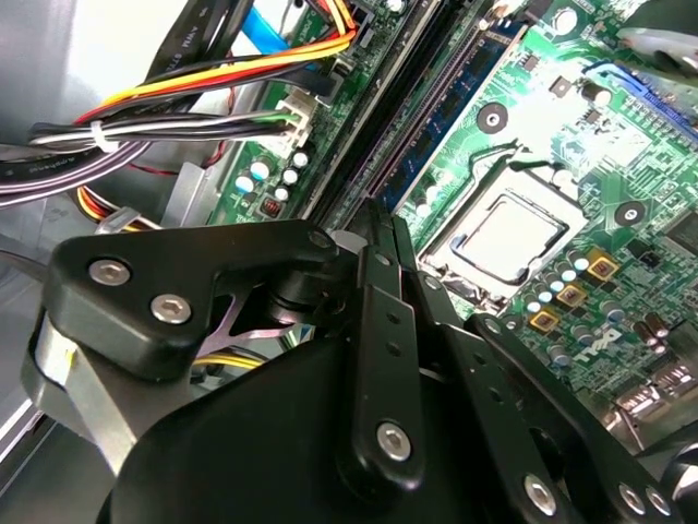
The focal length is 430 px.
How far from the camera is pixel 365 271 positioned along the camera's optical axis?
0.367 feet

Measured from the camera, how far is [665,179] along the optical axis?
17.5cm

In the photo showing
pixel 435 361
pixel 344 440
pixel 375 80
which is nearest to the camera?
pixel 344 440

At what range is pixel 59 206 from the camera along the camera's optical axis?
0.551 ft

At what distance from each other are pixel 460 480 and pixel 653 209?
0.168 m

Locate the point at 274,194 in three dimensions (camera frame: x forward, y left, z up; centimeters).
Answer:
(18.6, 3.2, 2.8)

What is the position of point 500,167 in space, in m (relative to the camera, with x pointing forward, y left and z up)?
(0.176, -0.062, 0.038)

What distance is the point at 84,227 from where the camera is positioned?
0.608ft

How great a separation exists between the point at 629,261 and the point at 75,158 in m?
0.226

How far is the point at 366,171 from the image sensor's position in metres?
0.181

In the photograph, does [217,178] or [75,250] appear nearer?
[75,250]

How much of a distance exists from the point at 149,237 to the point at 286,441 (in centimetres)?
4.8

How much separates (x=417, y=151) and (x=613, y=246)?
0.330 feet

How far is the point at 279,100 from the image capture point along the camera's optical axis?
153 millimetres

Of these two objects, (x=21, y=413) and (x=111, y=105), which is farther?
(x=21, y=413)

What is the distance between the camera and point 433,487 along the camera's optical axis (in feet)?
0.220

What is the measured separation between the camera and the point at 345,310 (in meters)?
0.107

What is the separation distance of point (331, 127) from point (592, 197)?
0.114m

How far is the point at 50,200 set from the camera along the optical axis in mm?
159

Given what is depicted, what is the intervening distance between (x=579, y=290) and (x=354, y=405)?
0.554ft

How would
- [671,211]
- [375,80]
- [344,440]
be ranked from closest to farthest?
[344,440] → [375,80] → [671,211]

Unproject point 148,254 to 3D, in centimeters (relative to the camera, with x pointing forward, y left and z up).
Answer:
(8.1, 3.7, 0.1)

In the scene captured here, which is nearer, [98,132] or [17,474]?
[98,132]
